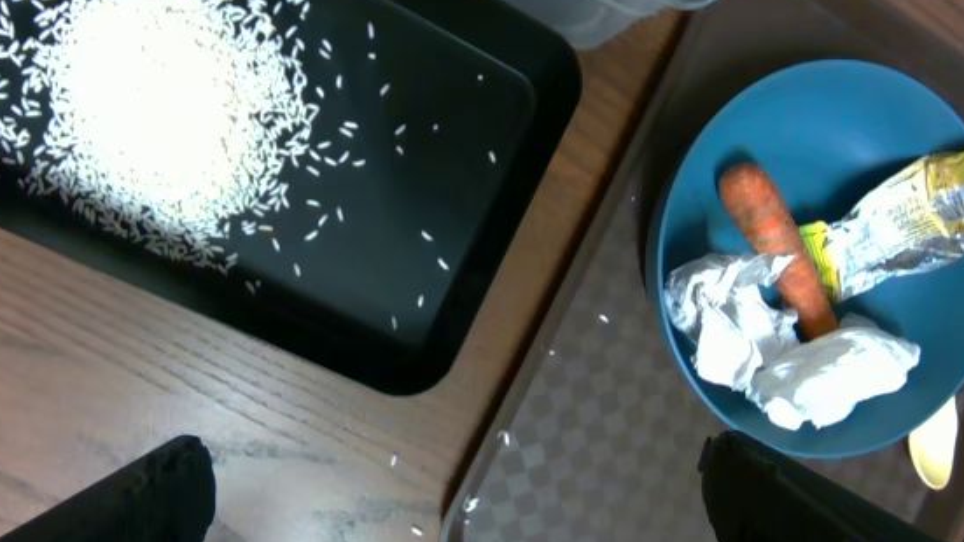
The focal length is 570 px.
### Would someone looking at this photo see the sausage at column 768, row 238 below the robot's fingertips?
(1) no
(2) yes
(1)

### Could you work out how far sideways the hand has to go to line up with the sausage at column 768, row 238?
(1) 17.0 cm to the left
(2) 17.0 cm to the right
(2)

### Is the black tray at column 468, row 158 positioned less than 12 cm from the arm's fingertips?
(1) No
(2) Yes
(1)

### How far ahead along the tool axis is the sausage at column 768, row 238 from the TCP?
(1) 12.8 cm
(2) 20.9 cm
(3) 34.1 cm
(2)

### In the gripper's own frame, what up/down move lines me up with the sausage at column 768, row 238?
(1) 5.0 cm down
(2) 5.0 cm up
(1)

